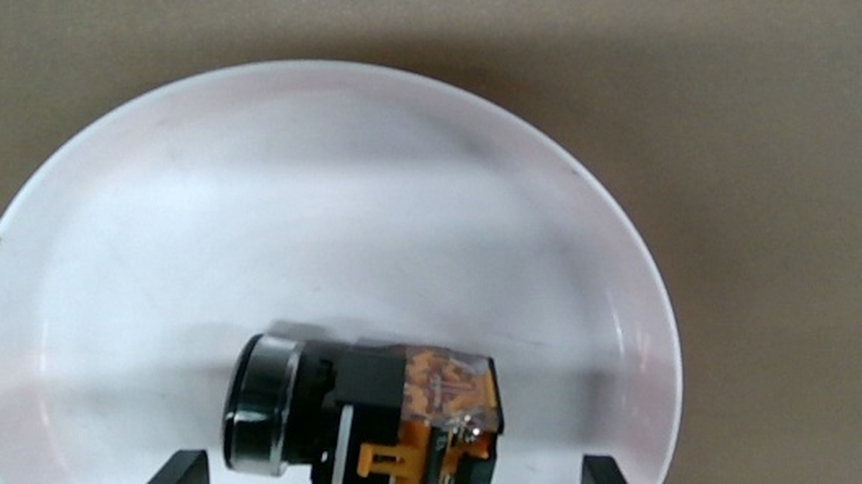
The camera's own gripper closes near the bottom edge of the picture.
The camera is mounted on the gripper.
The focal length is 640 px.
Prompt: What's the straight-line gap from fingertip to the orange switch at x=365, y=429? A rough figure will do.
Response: 2 centimetres

